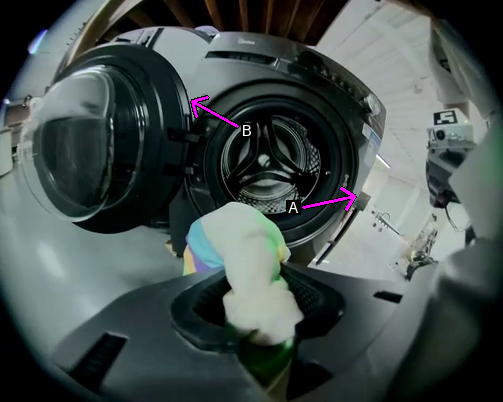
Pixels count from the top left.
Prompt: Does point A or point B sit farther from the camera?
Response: Point A

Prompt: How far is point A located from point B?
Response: 550 millimetres

